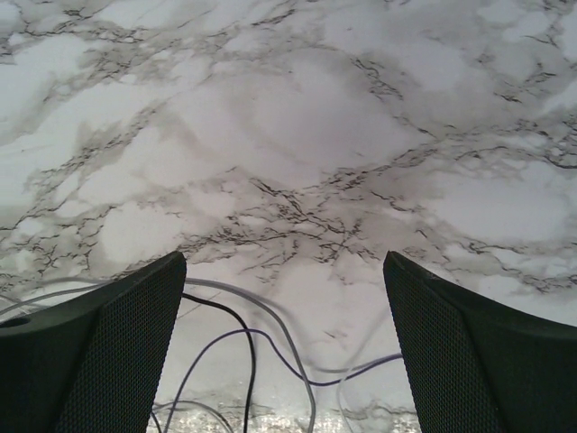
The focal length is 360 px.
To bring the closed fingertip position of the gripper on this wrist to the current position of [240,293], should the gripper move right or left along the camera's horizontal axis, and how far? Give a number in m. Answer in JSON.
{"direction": "left", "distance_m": 0.028}

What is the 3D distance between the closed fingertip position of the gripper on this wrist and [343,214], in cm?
9.5

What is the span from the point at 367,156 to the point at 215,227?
113mm

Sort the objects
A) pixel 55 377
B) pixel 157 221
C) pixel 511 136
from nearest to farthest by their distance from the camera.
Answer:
pixel 55 377 → pixel 511 136 → pixel 157 221

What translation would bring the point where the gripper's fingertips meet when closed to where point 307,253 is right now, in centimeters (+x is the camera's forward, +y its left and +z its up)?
(8.6, -1.7, -0.5)

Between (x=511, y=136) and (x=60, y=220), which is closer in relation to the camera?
(x=511, y=136)

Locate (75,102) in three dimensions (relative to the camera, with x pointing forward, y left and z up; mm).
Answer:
(265, 163, 88)

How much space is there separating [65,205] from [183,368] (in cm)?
15.0

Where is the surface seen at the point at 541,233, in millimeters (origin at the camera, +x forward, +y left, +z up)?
(213, -153, -9)

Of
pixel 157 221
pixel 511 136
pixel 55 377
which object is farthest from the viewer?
pixel 157 221

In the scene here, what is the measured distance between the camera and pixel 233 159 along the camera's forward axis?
0.245m

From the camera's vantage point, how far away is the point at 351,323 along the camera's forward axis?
9.04 inches

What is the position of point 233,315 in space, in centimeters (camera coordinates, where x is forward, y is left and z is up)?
(24.2, 3.9, -6.6)

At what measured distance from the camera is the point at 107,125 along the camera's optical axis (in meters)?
0.260

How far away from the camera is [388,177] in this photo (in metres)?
0.228

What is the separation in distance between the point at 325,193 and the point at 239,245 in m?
0.069

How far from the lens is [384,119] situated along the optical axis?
0.752ft

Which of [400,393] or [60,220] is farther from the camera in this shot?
[60,220]

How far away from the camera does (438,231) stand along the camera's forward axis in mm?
222

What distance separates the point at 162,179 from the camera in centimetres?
25.3

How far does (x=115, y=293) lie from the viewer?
0.097 metres

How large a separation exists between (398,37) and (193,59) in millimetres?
142

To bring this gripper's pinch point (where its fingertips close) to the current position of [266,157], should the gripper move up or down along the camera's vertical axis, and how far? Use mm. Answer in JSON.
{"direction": "up", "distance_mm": 59}

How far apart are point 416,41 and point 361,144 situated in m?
0.075

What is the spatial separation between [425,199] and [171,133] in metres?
0.180

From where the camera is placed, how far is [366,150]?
0.231m
